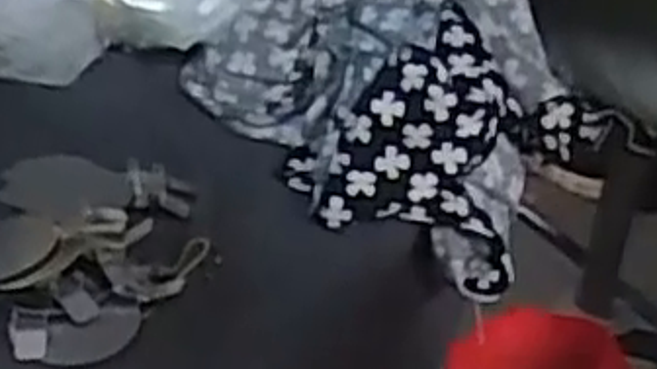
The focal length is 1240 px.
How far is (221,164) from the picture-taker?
2.212ft

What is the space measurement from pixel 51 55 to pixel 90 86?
3.8 cm

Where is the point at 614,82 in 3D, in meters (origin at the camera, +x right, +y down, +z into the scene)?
(0.178, -0.063, 0.792)

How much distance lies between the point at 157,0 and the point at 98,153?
11.6cm

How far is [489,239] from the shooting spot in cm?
65.5

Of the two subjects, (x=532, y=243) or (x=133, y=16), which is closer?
(x=133, y=16)

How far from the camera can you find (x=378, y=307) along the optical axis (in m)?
0.701

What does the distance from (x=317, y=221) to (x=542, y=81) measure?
154 millimetres

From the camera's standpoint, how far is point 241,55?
0.711 m

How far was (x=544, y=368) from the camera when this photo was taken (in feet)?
3.119

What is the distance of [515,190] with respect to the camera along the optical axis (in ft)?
2.344

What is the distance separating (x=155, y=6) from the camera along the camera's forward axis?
725 millimetres

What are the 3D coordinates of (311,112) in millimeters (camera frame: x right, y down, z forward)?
(-9, -40, 683)

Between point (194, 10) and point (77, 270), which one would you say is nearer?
point (77, 270)

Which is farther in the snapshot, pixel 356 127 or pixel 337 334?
pixel 337 334

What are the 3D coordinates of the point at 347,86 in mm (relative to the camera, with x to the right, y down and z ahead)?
(9, -50, 641)

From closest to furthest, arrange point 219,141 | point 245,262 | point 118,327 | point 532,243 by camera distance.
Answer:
point 118,327
point 245,262
point 219,141
point 532,243

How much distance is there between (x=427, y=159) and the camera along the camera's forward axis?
62.1cm

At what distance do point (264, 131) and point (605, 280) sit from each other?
0.508 meters

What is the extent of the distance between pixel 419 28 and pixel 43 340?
0.862ft

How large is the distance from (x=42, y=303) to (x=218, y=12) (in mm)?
235

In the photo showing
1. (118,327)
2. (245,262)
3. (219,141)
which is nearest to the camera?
(118,327)

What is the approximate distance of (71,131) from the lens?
2.187ft
